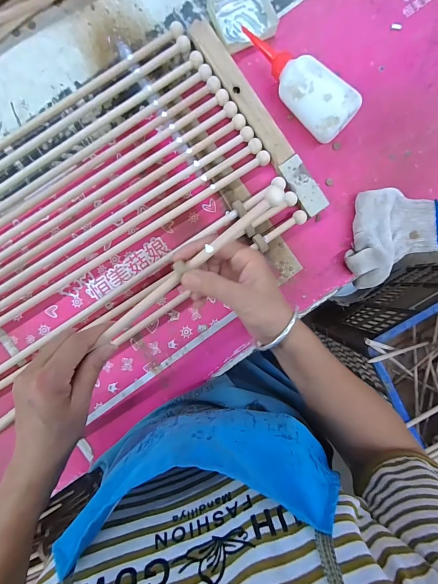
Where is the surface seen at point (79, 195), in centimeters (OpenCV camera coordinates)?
(-19.2, -13.3, 39.9)

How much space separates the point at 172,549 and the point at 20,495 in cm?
15.0

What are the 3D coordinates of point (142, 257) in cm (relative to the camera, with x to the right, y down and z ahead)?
(-10.7, -4.8, 40.4)

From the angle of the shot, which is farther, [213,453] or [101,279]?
[101,279]

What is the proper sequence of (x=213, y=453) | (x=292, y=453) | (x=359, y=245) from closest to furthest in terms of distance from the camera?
(x=213, y=453), (x=292, y=453), (x=359, y=245)

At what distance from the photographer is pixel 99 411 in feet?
1.33

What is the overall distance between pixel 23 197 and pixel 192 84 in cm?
27.6

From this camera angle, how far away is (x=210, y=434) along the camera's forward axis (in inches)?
9.49

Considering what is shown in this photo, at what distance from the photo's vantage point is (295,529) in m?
0.20

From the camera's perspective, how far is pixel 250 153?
0.39m

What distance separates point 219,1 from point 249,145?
195 millimetres

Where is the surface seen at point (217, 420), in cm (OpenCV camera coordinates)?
(-0.1, 11.8, 26.7)

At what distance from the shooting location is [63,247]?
0.40m

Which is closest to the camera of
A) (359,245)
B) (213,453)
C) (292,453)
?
(213,453)

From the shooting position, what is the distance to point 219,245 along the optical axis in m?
0.28

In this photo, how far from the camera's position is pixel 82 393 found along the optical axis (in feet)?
0.93

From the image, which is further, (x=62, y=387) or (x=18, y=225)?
(x=18, y=225)

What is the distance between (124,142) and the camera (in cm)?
39.5

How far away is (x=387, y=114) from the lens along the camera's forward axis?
40.4cm

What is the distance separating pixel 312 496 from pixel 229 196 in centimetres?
34.3

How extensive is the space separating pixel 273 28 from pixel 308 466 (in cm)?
51.7

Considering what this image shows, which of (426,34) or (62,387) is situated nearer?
(62,387)

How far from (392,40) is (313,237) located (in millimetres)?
289
